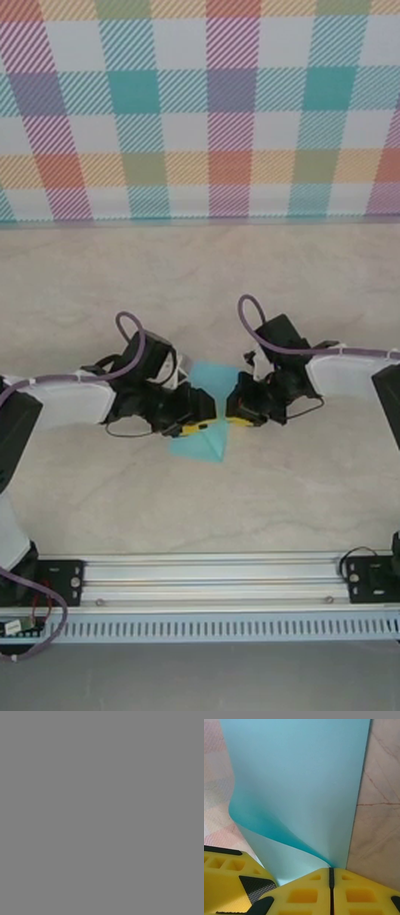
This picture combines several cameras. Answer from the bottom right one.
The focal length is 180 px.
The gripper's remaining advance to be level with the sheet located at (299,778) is 1.0 centimeters.
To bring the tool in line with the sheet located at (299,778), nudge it left.
